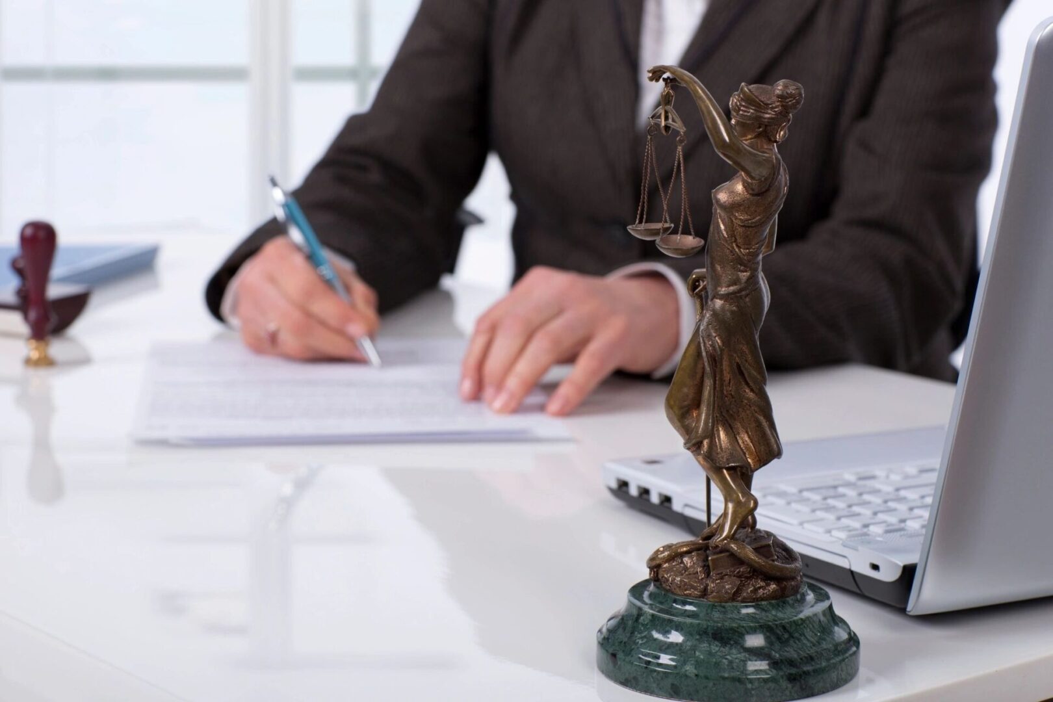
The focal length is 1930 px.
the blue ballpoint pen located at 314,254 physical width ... 1 centimetre
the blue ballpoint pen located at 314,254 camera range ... 124 centimetres
